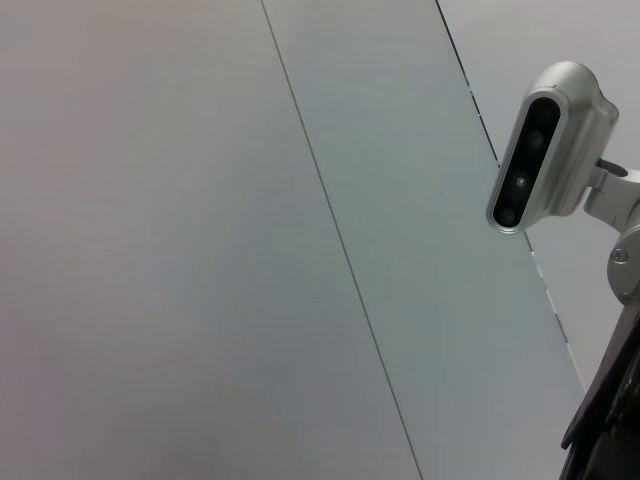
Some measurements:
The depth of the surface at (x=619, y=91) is 81.7 cm.
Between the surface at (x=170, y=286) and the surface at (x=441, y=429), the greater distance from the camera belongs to the surface at (x=441, y=429).
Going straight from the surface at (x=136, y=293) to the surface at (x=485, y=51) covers 70.9 cm.
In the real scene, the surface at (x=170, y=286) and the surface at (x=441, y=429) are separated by 32.1 cm, point to point.
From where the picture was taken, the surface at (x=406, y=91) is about 82.1 cm away.
